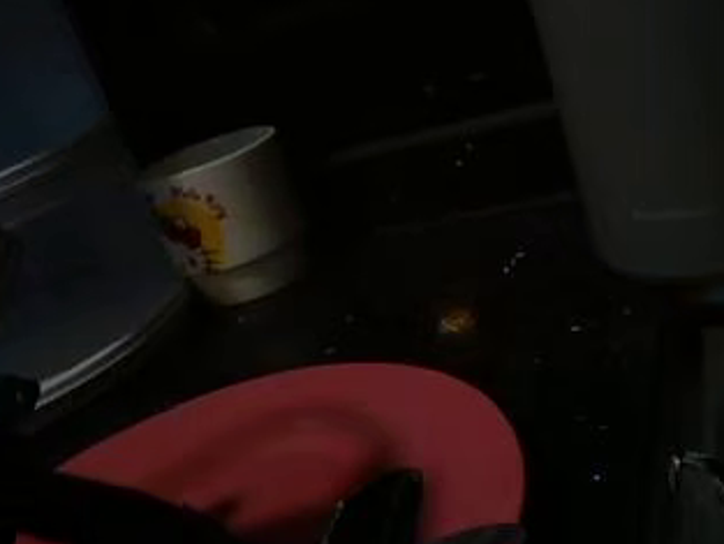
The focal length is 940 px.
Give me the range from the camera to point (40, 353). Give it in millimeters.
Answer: 478 millimeters
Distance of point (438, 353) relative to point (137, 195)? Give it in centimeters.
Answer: 21.2 centimeters
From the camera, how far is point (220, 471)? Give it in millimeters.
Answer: 354 millimeters
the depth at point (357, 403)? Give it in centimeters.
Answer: 34.4 centimeters
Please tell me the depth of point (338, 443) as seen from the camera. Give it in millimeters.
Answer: 336 millimeters
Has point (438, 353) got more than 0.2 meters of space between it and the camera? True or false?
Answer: true
